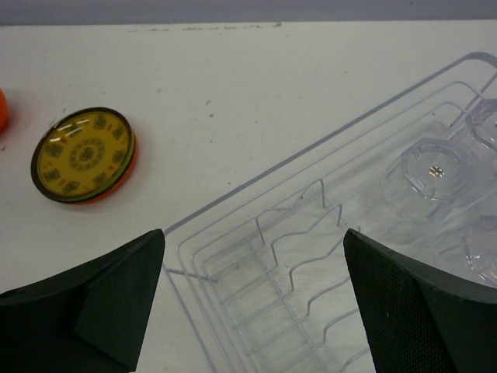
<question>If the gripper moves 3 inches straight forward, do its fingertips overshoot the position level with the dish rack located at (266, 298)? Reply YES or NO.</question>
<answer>YES</answer>
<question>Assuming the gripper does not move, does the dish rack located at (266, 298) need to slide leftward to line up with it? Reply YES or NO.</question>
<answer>YES</answer>
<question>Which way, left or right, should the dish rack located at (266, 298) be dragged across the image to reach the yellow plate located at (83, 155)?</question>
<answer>left</answer>
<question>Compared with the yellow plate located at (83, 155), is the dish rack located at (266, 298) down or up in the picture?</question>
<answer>down</answer>
